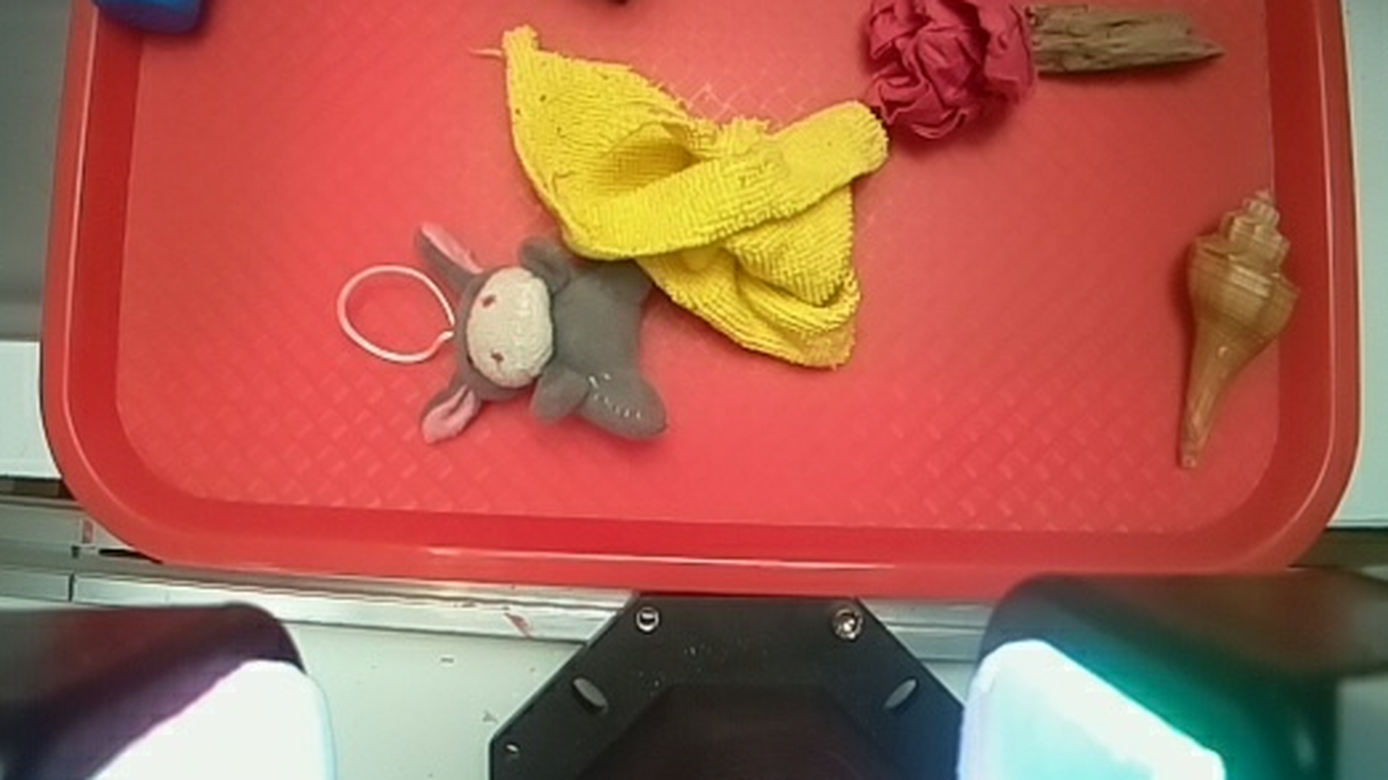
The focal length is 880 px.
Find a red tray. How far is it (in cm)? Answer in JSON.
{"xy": [688, 468], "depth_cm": 28.5}
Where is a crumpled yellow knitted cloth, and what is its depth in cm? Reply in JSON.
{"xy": [701, 200], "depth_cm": 24.1}
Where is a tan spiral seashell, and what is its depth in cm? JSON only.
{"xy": [1232, 319], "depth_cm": 26.4}
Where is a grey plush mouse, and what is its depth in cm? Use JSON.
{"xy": [529, 338], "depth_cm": 25.2}
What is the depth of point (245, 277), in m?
0.293
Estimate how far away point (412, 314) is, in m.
0.291
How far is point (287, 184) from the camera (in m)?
0.295
